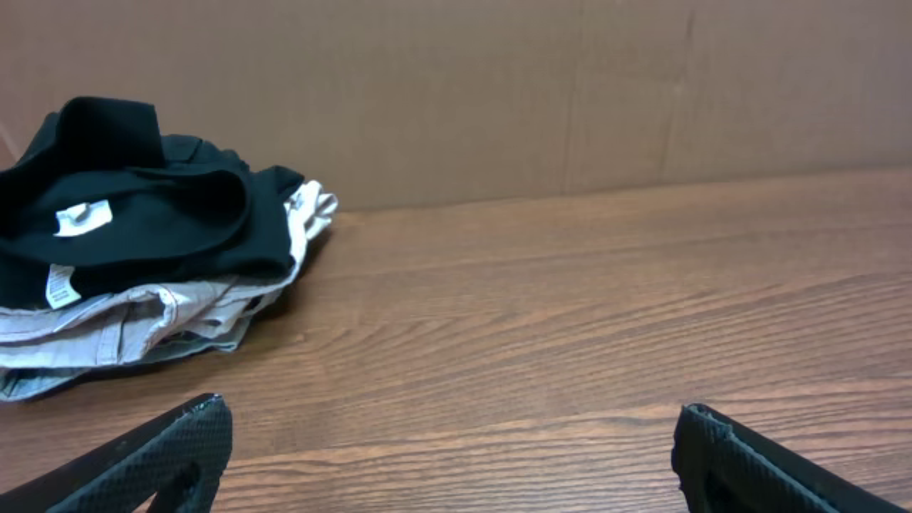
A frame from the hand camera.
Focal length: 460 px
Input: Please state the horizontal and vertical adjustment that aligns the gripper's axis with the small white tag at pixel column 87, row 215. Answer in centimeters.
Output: Move 23.6 cm left and 3.3 cm down.
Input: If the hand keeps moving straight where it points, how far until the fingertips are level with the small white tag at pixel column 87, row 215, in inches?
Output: 8.0 in more.
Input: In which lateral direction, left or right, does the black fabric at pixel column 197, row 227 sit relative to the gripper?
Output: Going by the photo, left.
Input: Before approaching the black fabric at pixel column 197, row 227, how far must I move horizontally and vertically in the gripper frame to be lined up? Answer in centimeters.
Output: The gripper should go 17.6 cm left and 4.7 cm down.
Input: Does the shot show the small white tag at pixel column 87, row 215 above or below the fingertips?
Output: The small white tag at pixel column 87, row 215 appears above the fingertips in the shot.
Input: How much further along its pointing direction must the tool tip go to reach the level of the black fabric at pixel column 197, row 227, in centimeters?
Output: Something like 21.8 cm.
